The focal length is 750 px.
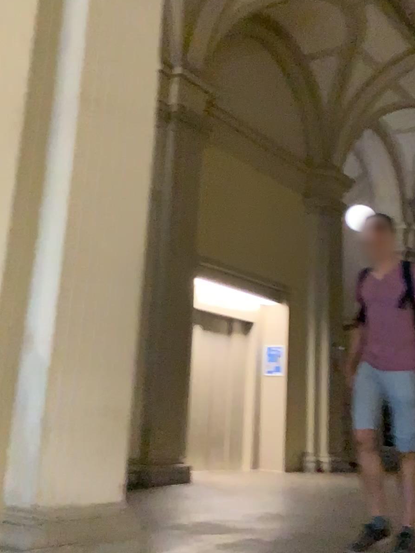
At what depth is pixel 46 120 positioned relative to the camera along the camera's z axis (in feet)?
11.7

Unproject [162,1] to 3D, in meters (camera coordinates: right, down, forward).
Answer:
(-0.26, -1.56, 4.16)

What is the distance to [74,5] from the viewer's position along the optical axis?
143 inches

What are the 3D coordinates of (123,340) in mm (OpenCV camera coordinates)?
(-391, 298, 3581)

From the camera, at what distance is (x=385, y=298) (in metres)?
4.29

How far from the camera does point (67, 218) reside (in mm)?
3496

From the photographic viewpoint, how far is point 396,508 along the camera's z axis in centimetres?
416

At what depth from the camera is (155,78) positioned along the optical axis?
4015mm

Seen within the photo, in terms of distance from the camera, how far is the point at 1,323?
332cm

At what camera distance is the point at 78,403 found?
11.2 feet

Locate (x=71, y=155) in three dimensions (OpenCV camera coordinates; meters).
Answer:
(-0.64, -0.57, 3.53)

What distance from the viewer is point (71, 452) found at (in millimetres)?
3384

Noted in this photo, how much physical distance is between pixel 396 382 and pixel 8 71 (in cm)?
261
